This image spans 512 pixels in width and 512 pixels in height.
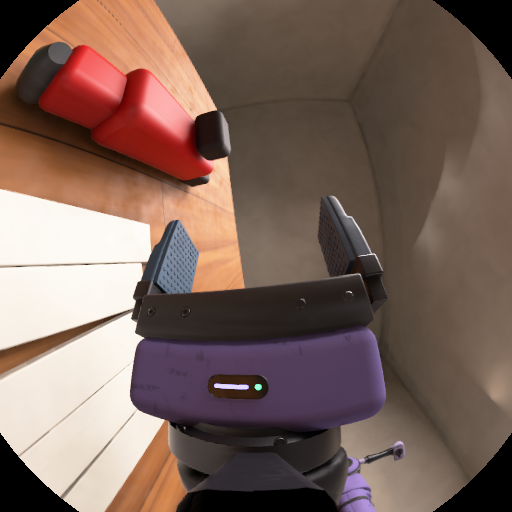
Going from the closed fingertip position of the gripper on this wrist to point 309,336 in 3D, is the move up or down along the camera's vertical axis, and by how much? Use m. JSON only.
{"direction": "down", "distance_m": 0.046}

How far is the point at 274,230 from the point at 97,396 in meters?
2.879

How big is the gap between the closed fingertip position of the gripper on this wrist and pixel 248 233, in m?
2.827

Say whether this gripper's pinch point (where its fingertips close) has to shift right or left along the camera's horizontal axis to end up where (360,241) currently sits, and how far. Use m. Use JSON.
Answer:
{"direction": "right", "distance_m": 0.054}

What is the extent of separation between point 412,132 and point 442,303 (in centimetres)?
201.9

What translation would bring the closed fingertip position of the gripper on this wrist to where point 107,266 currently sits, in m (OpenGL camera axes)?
(-0.140, -0.030, -0.011)

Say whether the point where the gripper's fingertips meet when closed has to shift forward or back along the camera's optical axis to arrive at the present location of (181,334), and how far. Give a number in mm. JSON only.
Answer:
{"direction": "back", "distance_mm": 68}

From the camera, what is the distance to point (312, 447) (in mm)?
31

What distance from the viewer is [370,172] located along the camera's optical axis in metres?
2.591

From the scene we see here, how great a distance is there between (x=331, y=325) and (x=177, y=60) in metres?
0.614

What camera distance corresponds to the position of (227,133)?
0.239m

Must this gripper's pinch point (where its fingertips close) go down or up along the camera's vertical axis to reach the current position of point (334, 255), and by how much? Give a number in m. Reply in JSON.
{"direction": "down", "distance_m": 0.020}

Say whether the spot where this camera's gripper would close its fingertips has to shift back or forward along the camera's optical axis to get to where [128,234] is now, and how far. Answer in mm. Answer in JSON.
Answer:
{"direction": "forward", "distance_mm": 47}

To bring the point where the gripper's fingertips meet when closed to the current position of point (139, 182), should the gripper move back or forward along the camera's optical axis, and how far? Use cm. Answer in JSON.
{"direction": "forward", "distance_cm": 8.0}

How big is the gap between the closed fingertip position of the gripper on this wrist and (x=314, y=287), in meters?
0.076

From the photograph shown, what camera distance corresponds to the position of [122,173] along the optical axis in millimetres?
174

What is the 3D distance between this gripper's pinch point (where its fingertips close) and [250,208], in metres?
2.853

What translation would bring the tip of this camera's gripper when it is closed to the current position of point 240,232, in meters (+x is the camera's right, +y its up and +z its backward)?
(-0.243, 0.352, -2.816)

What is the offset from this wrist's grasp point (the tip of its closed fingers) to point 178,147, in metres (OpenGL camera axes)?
(-0.093, 0.114, -0.062)

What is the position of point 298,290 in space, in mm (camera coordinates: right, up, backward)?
(15, -12, -65)
